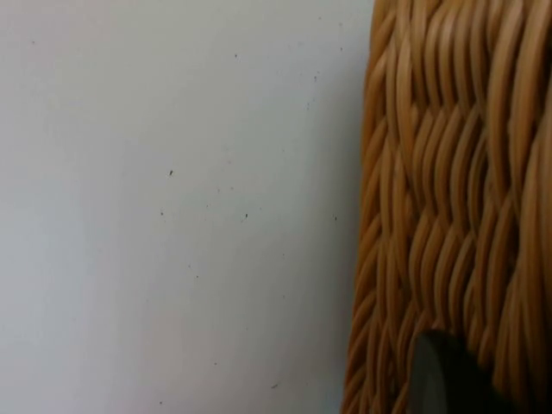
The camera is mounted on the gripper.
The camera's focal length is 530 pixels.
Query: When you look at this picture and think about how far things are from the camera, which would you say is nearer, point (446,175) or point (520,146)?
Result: point (520,146)
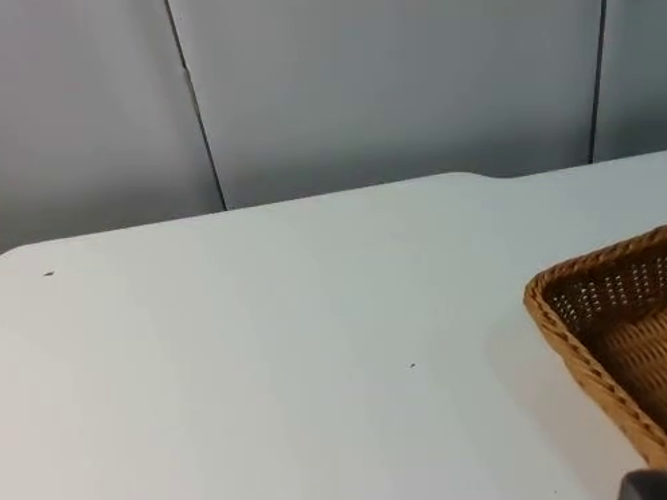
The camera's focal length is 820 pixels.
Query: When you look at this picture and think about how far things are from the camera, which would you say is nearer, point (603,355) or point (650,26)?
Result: point (603,355)
